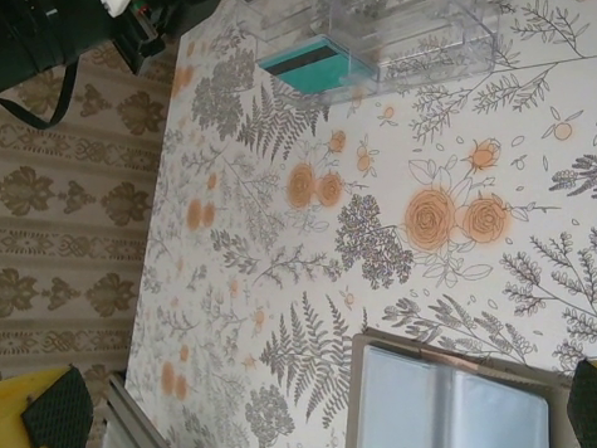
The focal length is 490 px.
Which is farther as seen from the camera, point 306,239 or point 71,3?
point 306,239

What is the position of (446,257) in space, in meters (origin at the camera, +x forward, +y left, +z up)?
(0.302, -0.092, -0.021)

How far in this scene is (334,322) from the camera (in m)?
0.38

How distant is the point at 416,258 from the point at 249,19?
1.191 feet

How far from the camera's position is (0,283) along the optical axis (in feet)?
2.25

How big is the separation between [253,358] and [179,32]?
29.2 cm

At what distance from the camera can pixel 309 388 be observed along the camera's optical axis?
39.7 centimetres

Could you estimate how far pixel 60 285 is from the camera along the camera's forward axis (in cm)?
73.0

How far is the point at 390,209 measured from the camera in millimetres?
344

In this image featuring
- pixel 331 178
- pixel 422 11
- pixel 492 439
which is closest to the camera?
pixel 492 439

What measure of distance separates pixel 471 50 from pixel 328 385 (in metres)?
0.26

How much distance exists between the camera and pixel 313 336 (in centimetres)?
40.0

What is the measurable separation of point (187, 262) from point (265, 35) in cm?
28.1

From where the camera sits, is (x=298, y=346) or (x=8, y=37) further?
(x=298, y=346)

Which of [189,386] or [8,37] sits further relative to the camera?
[189,386]

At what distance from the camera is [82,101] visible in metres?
0.71

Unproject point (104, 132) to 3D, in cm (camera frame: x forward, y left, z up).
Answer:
(73.6, 28.6, 13.6)

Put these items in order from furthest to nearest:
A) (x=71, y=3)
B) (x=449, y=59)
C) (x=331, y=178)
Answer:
(x=331, y=178)
(x=449, y=59)
(x=71, y=3)

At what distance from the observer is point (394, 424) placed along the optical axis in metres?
0.31

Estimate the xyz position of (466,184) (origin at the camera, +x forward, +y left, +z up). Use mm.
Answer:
(295, -103, 24)

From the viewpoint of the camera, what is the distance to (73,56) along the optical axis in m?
0.30

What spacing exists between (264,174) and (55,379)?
1.329 ft

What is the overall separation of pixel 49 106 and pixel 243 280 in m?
0.41
